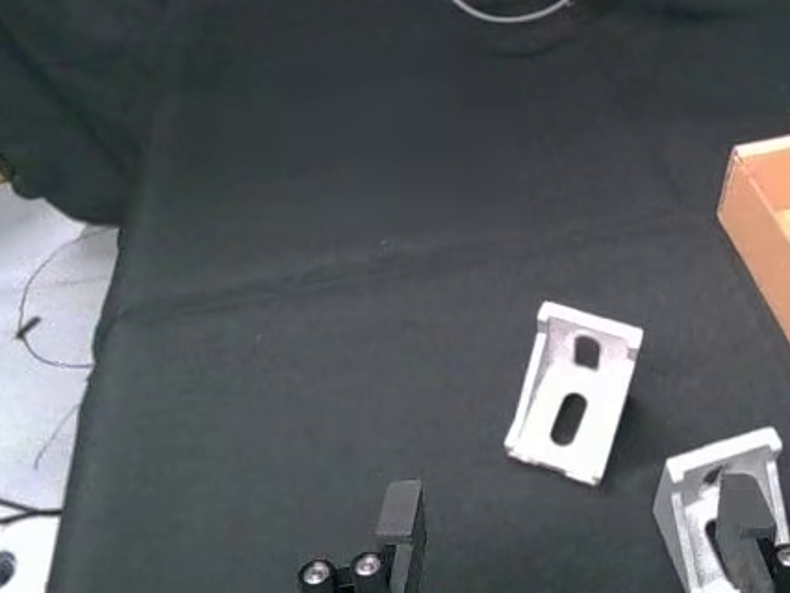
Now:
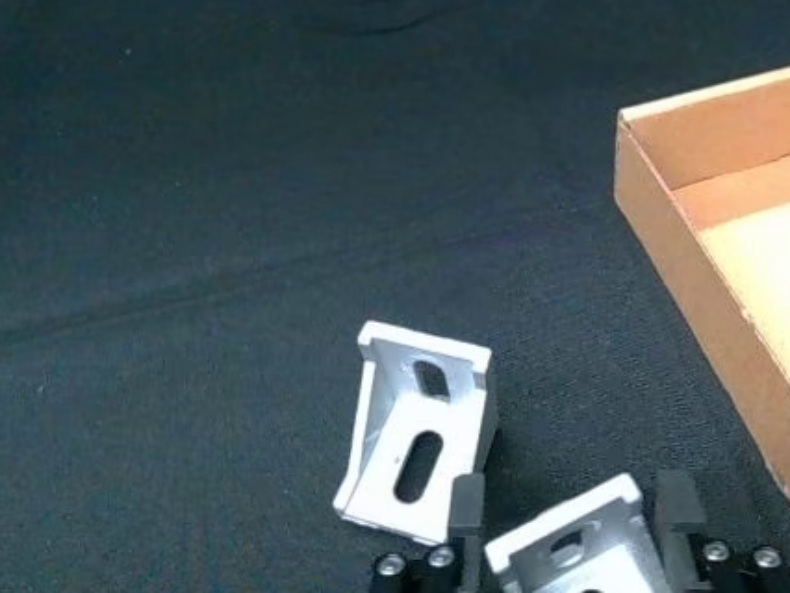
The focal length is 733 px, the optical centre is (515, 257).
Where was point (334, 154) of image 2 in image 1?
[481, 161]
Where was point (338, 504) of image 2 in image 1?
[508, 443]
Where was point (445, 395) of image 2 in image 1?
[593, 365]
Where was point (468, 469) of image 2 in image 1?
[614, 423]
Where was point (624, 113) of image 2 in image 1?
[738, 150]
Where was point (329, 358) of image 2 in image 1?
[487, 330]
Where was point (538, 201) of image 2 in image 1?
[654, 214]
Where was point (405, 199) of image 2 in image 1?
[542, 204]
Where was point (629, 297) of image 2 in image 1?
[731, 299]
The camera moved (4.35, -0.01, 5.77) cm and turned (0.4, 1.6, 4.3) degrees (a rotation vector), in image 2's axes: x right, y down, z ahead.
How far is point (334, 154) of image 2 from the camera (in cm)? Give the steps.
In image 1: (481, 161)
Lens distortion: small
With the camera's turn undone = (481, 161) rotated by (-0.4, -1.6, -4.3) degrees = (454, 170)
Shift in x = 454 − 334 = 120 px
Pixels from centre = 454 − 515 = -61 px
Depth = (focal length × move right − pixels from centre × move ahead) ÷ shift = (733 × 4.35 − (-61) × 5.77) ÷ 120 = (3188.55 − (-351.97)) ÷ 120 = 3540.52 ÷ 120 = 29.5 cm
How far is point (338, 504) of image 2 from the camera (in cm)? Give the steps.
In image 1: (508, 443)
Lens distortion: small
With the camera's turn undone = (508, 443) rotated by (-0.4, -1.6, -4.3) degrees = (502, 449)
Shift in x = 502 − 338 = 164 px
Pixels from centre = 502 − 515 = -13 px
Depth = (focal length × move right − pixels from centre × move ahead) ÷ shift = (733 × 4.35 − (-13) × 5.77) ÷ 164 = (3188.55 − (-75.01)) ÷ 164 = 3263.56 ÷ 164 = 19.9 cm
